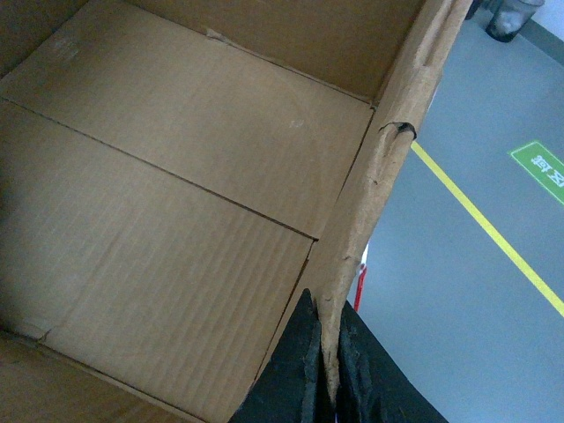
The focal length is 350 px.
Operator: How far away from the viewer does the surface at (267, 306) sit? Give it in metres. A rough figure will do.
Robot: Around 0.25 metres.
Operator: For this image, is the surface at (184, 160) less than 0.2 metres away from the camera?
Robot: no
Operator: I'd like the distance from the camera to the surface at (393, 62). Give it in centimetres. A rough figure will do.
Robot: About 26 centimetres from the camera.
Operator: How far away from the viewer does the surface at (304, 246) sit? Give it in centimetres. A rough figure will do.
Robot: The depth is 27 centimetres.
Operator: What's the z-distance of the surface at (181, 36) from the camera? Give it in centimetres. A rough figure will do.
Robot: I'd estimate 33 centimetres.
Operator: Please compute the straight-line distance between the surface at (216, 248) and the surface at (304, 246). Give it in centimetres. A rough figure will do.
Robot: Best guess: 7 centimetres.
